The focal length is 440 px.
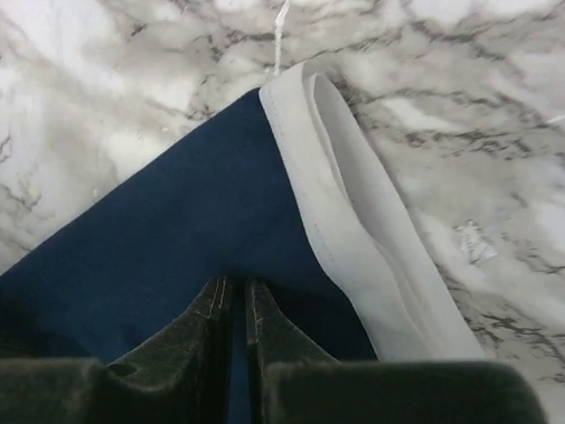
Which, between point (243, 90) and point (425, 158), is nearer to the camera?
point (425, 158)

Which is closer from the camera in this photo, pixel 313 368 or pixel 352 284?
pixel 313 368

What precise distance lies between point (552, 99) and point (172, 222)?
0.385ft

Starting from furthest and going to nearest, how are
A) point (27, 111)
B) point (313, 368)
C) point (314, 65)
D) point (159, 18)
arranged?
point (27, 111) > point (159, 18) > point (314, 65) > point (313, 368)

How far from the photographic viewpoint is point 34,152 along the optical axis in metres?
0.193

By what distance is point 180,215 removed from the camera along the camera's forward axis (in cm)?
15.3

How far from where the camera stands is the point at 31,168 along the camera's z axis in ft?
0.640

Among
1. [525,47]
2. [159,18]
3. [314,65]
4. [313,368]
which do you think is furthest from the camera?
[159,18]

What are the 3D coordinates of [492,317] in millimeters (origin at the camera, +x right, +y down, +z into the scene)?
(57, 29, 120)

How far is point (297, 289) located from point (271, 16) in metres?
0.084

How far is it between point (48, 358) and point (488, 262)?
192 mm

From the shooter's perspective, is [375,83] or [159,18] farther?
[159,18]

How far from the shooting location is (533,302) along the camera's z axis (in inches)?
4.54

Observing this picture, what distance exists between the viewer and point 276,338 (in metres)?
0.088

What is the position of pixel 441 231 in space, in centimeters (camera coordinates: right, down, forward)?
(4.3, 0.5, 12.2)

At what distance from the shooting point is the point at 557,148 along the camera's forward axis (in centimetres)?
10.8

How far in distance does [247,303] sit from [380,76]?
71mm

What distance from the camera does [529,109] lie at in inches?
4.30

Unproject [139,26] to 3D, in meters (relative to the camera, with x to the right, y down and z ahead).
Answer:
(-0.051, -0.066, 0.155)

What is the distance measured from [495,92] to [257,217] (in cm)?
7.4

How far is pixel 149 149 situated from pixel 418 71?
97 millimetres

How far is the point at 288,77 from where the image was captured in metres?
0.123

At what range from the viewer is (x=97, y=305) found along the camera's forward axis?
0.594ft
